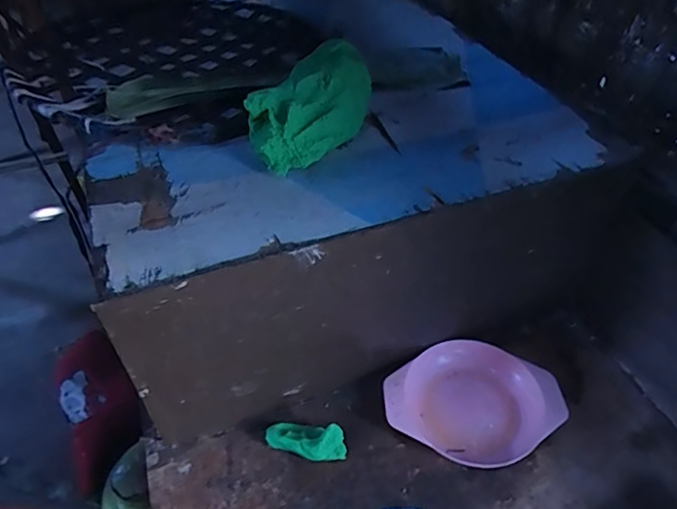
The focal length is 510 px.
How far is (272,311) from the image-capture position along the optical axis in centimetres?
45.1

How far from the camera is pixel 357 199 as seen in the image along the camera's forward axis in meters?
0.46

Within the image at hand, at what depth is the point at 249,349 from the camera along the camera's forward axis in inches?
18.69

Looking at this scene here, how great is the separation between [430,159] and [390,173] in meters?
0.05

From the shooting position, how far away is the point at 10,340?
154.1cm

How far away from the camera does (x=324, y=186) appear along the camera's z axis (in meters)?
0.47

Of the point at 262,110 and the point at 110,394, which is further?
the point at 110,394

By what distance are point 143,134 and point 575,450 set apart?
0.55 m

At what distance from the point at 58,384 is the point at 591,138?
132.8 centimetres

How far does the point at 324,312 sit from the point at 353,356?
97mm

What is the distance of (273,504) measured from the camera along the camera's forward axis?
504 mm

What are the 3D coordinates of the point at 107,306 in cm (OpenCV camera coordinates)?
(-17.0, 3.8, 37.6)

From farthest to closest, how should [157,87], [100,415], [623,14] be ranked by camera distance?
[100,415], [623,14], [157,87]

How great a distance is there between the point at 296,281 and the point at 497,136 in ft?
0.89

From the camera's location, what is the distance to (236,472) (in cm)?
52.2

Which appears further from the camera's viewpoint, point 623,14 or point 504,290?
point 623,14

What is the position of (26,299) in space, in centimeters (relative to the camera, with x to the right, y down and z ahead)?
(-101.8, 14.5, 167.3)

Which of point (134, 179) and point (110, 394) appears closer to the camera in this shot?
point (134, 179)

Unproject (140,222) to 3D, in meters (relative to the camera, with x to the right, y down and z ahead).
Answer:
(-0.167, -0.027, 0.433)

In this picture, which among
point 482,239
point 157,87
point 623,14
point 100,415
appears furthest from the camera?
point 100,415

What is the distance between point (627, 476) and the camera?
521 millimetres

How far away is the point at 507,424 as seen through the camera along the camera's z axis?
1.822 ft

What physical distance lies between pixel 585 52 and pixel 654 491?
1.961 feet
